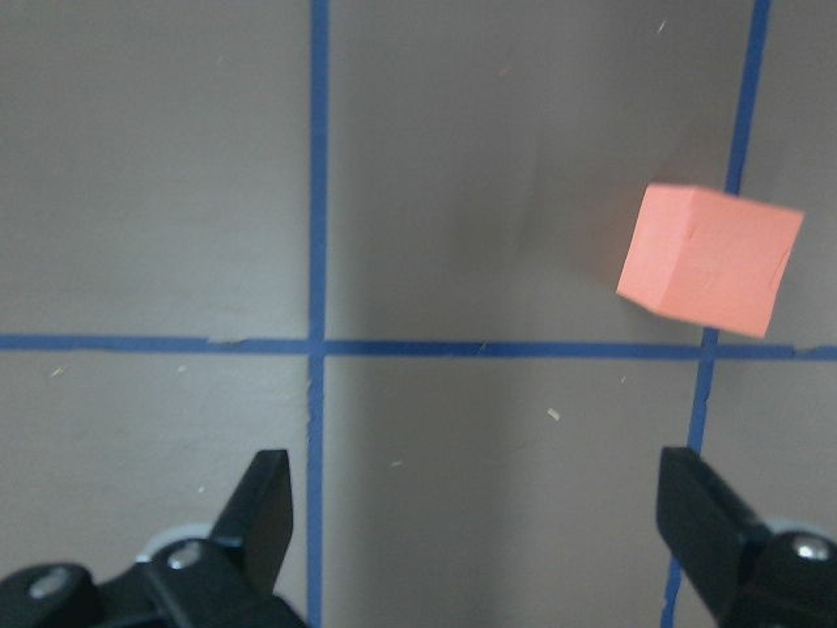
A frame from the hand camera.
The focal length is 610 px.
For a two-finger grasp, how wide is the orange block? Around 7.9 centimetres
How far away from the viewer does the orange block sit? Around 30.4 centimetres
